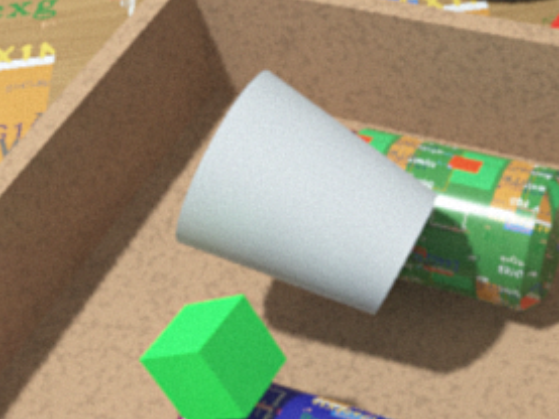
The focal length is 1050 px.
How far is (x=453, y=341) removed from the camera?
17.63 inches

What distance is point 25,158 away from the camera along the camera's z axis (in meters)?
0.46

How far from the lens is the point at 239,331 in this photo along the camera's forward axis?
361mm

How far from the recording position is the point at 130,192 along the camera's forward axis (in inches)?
21.05

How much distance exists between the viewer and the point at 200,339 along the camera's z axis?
353 mm

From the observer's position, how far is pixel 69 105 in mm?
480
